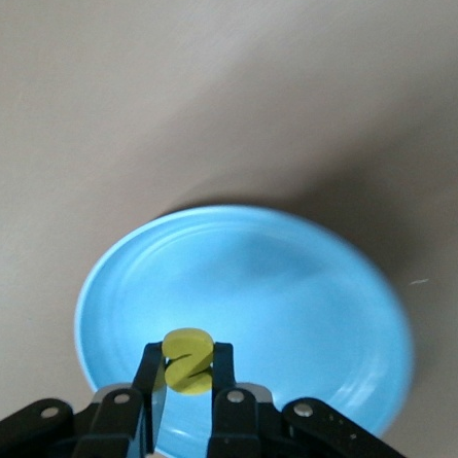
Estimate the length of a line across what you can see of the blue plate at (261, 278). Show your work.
True size ≈ 18.1 cm
Edges: (84, 284), (409, 335)
Size in pixels = √((409 - 84)² + (335 - 284)²) = 329 px
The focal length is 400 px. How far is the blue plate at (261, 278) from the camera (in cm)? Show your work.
Depth = focal length × true size / size in pixels = 400 × 18.1 / 329 = 22.0 cm
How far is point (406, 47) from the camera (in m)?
0.184
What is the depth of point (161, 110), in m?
0.213
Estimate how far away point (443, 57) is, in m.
0.183
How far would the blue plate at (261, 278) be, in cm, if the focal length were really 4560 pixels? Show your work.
Depth = focal length × true size / size in pixels = 4560 × 18.1 / 329 = 250.9 cm
